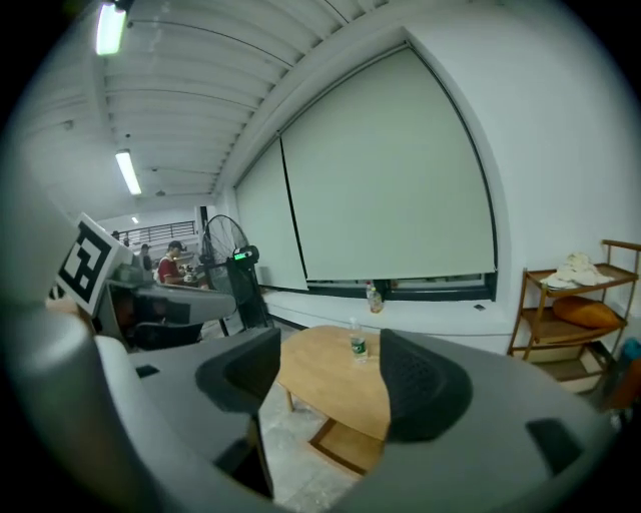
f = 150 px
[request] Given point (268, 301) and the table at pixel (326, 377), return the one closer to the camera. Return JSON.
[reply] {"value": "table at pixel (326, 377)"}
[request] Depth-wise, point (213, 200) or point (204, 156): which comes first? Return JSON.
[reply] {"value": "point (204, 156)"}
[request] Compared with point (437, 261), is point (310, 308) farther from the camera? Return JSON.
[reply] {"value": true}
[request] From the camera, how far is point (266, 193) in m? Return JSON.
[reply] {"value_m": 2.04}
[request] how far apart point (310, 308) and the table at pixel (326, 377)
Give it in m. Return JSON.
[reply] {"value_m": 1.03}
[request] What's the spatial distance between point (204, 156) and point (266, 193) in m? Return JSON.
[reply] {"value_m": 1.54}
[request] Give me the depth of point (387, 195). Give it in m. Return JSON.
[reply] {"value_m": 1.06}
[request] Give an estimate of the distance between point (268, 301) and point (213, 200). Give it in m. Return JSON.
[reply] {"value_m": 3.07}
